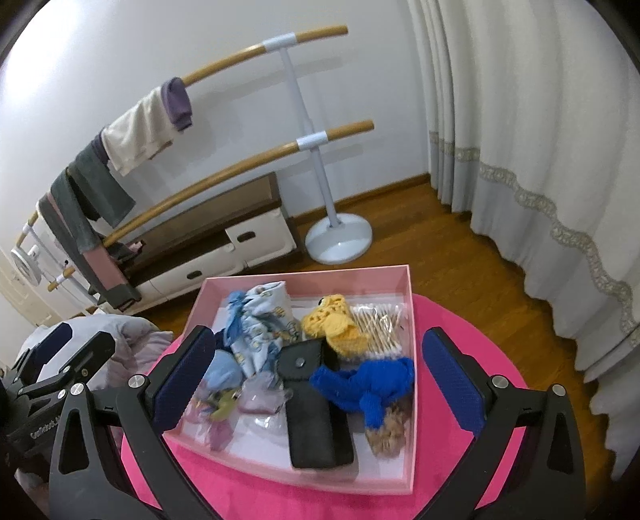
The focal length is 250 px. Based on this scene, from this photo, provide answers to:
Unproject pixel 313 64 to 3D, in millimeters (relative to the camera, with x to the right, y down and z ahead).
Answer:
(-32, -1034, 1019)

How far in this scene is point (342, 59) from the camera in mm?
1024

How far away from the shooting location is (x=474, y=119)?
89.0 cm

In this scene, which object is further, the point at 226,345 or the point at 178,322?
the point at 178,322

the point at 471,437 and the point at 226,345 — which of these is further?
the point at 226,345

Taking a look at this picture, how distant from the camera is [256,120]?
46.27 inches

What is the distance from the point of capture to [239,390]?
0.246 meters

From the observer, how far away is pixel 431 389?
0.716 ft

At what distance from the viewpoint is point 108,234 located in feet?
3.639

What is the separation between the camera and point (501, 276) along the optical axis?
1021 mm

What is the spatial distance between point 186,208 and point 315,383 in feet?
4.941

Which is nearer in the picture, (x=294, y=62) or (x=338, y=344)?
(x=338, y=344)

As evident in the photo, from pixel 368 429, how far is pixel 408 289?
0.504ft

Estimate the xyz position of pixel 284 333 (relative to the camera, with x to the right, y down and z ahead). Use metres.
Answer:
(-0.040, 0.084, 0.276)

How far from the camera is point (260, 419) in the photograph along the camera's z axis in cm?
23.3

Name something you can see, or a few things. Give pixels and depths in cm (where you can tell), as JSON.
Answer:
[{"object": "yellow crochet toy", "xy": [334, 323], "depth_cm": 24.1}, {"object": "round pink table", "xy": [448, 457]}, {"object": "pink box", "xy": [412, 321], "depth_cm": 23.2}, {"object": "blue crochet toy", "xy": [368, 383], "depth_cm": 19.6}, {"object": "black pouch", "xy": [314, 405], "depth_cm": 20.3}]

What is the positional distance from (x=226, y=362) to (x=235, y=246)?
1.077 metres

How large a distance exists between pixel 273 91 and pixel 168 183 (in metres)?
0.819
